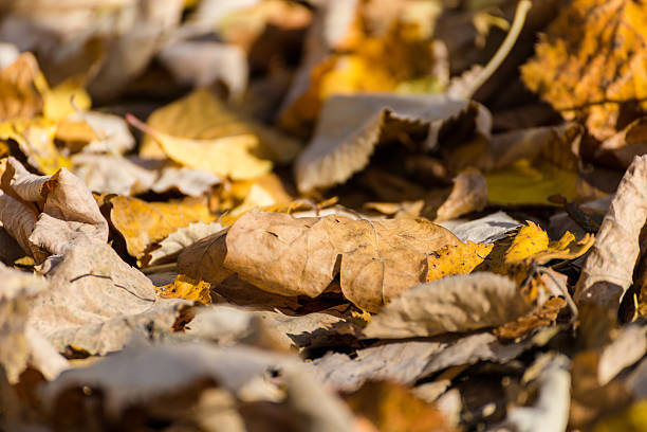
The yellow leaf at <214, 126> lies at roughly 34.6 cm from the camera.
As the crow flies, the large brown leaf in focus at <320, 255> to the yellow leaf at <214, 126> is 12.6 cm.
